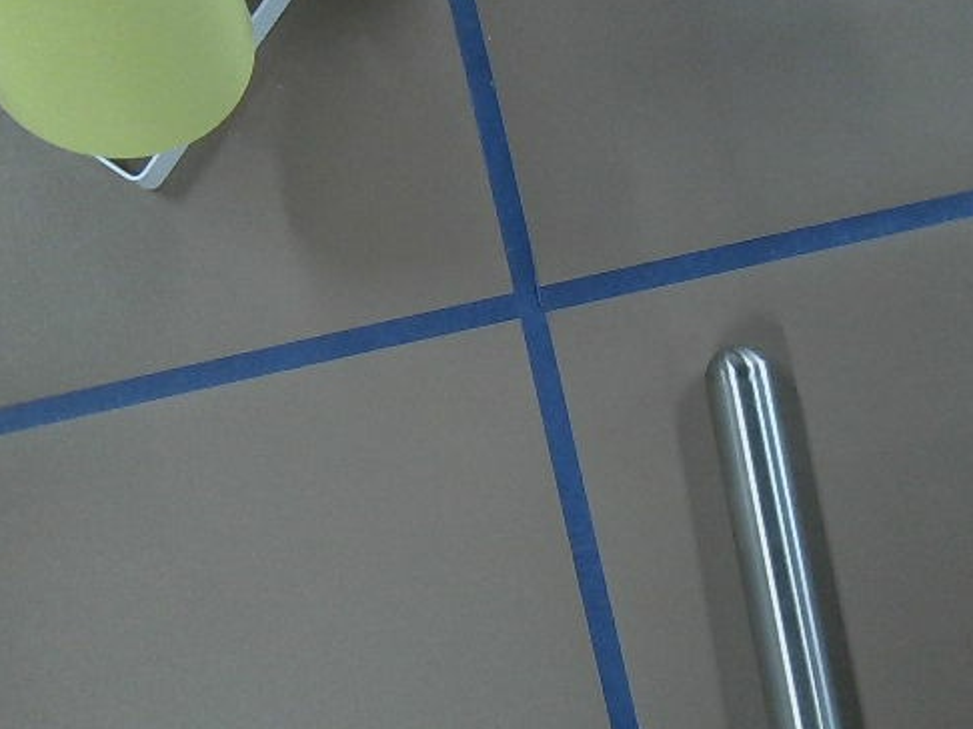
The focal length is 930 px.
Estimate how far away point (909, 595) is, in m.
0.346
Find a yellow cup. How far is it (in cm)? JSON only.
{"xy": [107, 23], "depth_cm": 22.3}
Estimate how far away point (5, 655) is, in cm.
34.5
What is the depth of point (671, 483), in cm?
34.7
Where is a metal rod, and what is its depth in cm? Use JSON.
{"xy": [777, 597], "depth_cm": 33.1}
